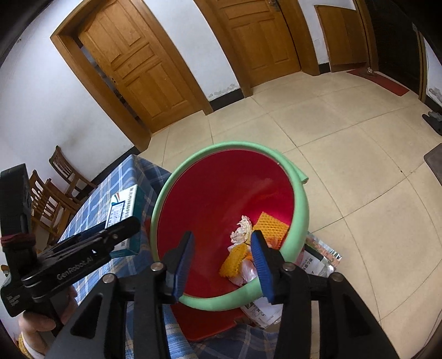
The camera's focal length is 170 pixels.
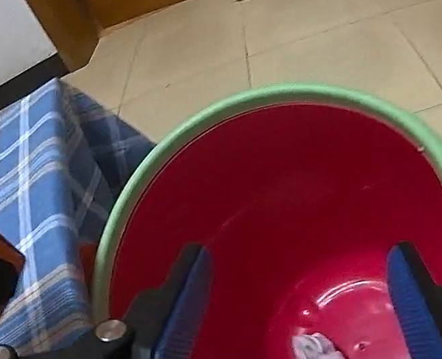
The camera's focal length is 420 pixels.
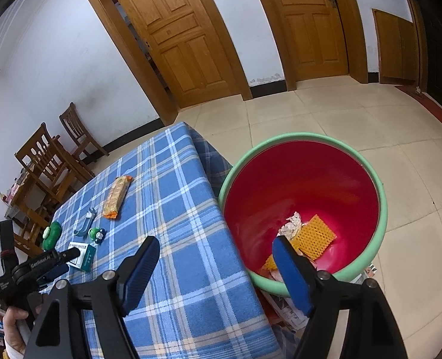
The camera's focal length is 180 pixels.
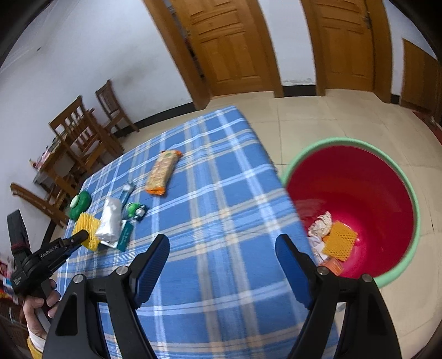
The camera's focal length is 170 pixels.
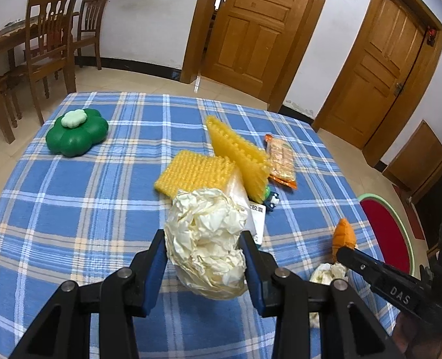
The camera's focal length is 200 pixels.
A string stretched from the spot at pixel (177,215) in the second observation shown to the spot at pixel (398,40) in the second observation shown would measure one hundred seven centimetres.
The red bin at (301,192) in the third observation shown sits thirty-seven centimetres from the camera.
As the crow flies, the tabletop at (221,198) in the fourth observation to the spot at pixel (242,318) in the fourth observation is fifteen centimetres.
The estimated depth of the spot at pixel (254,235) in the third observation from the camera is thirty-eight centimetres.
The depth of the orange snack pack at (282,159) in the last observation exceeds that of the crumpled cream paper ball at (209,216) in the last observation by nineteen centimetres.
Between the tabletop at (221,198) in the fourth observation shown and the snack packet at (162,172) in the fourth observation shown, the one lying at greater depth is the snack packet.
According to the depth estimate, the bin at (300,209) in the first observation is sixteen centimetres from the camera.
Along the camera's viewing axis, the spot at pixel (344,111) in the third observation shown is one hundred twelve centimetres out.
